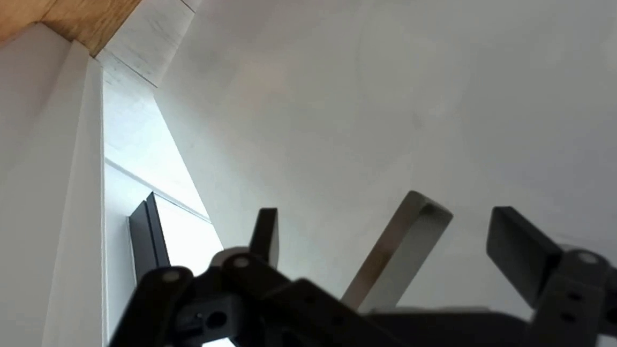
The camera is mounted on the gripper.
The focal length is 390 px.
<question>I want to know how far the spot at pixel (256, 155) is from the camera. Round it.</question>
<answer>43 cm, roughly.</answer>
<question>What's the depth to the spot at pixel (28, 273)? Round it.</question>
<answer>It's 22 cm away.</answer>
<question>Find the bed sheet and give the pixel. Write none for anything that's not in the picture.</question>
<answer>none</answer>
<question>metal handle visible? (Y/N)</question>
<answer>Y</answer>
